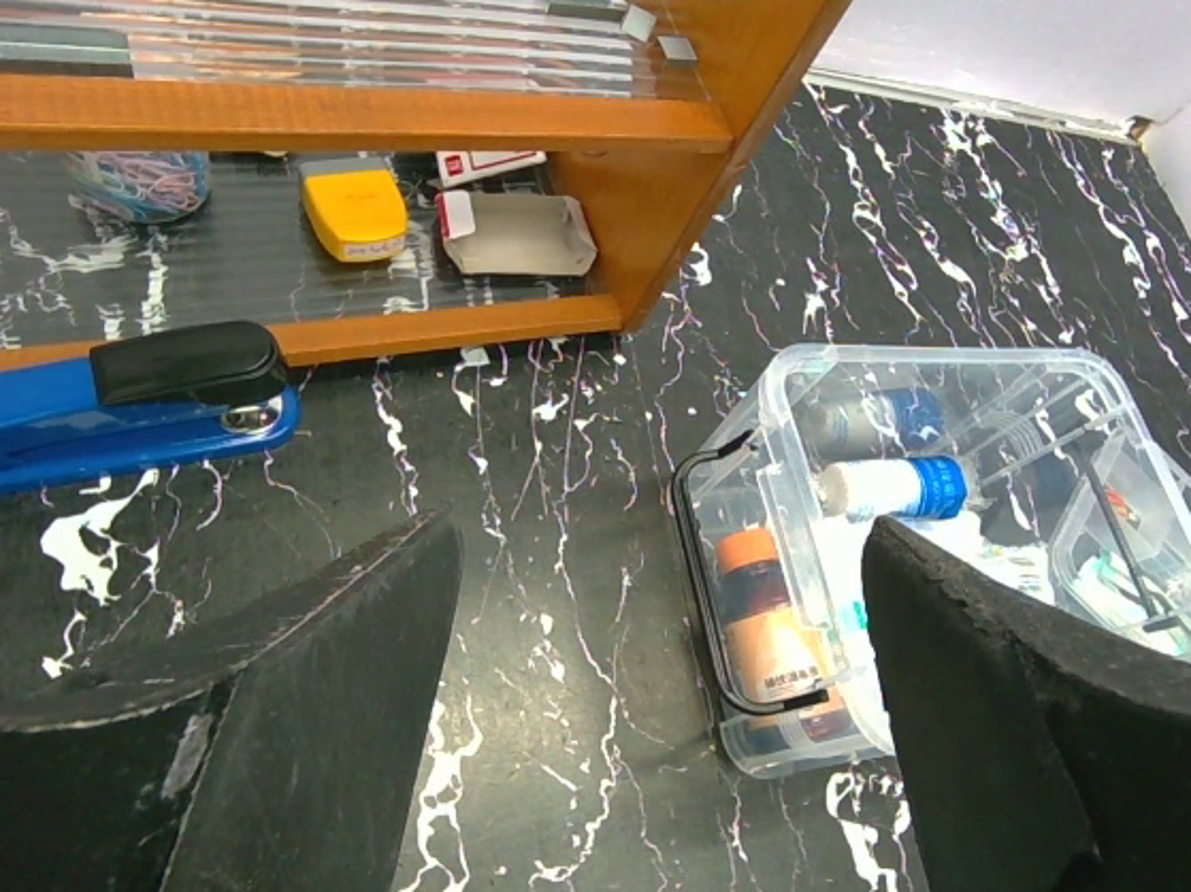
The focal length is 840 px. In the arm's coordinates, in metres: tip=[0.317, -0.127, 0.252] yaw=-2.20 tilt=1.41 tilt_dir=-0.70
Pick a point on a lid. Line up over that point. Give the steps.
Lid: pixel (746, 548)
Going straight down, the gripper lands at: (435, 747)
Offset right in the image ≈ 0.125 m
Offset up in the image ≈ 0.093 m
Image right, in the arm's axes = (cos(yaw), sin(yaw)) = (cos(-2.20), sin(-2.20)) = (-0.589, -0.808)
Image up, in the arm's axes = (-sin(yaw), cos(yaw)) = (0.808, -0.589)
Move = offset right × image right + offset up × image up = 0.125 × (-0.589, -0.808) + 0.093 × (0.808, -0.589) = (0.002, -0.156) m
Goal = tip + move = (0.317, -0.127) + (0.002, -0.156) = (0.319, -0.283) m
Distance to move = √(0.002² + (-0.156)²) = 0.156 m
Lined up before the move (within 0.02 m)? 0.156 ≥ 0.02, so no
